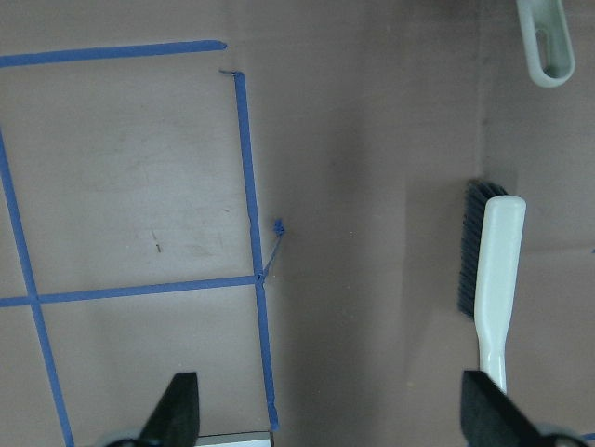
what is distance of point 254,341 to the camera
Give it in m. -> approx. 0.486 m
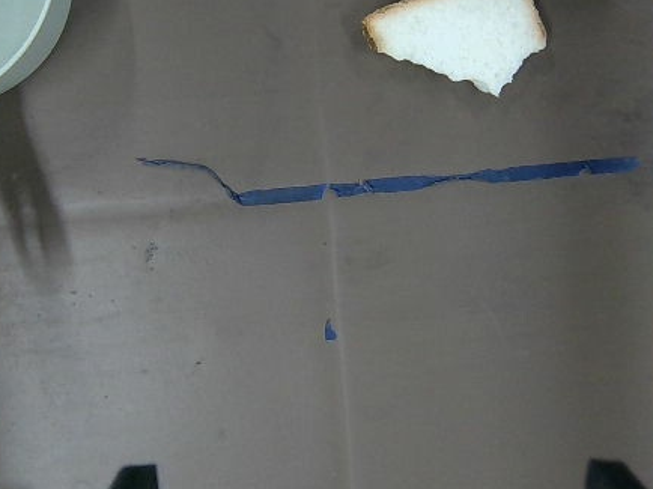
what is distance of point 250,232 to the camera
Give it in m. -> approx. 0.469 m
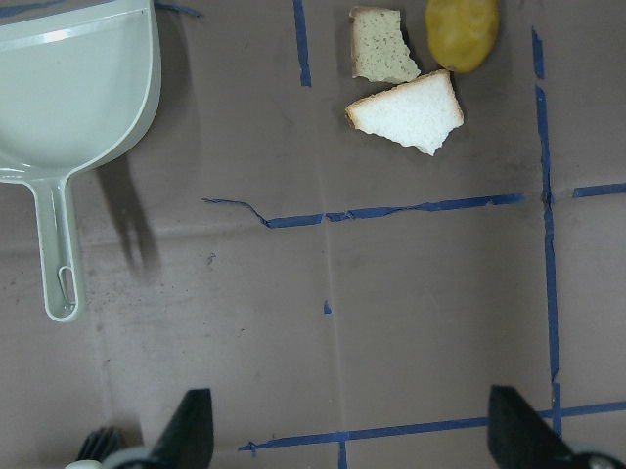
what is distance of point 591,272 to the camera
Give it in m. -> approx. 0.482 m
